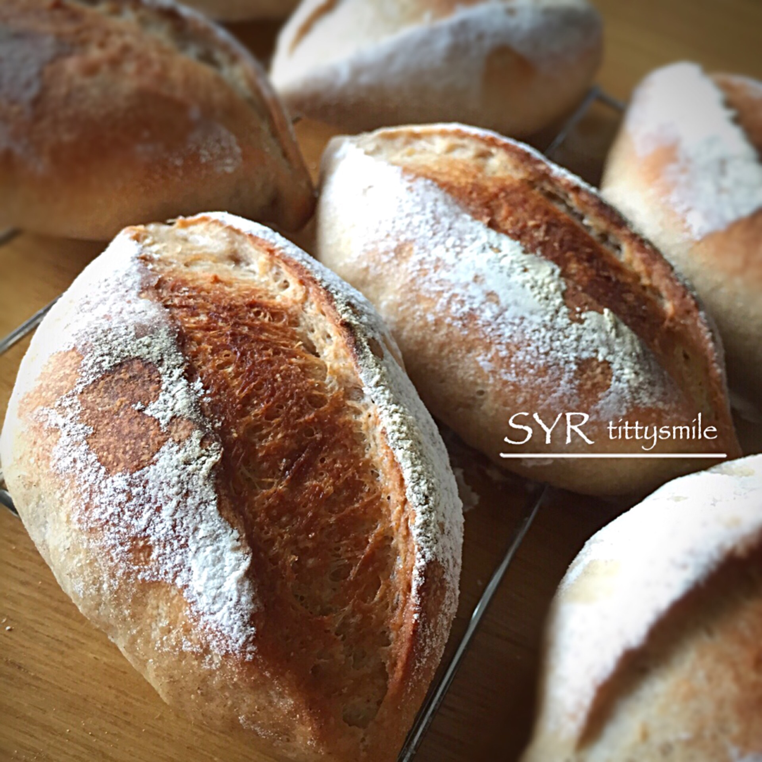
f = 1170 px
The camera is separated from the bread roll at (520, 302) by 257 millimeters.
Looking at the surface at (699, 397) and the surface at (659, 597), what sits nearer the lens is the surface at (659, 597).
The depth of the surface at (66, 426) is 227 millimeters.
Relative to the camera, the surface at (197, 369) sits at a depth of 231 millimeters.
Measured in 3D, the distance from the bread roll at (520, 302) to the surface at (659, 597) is 74 millimeters.
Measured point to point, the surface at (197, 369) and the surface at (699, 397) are 113 millimeters apart.
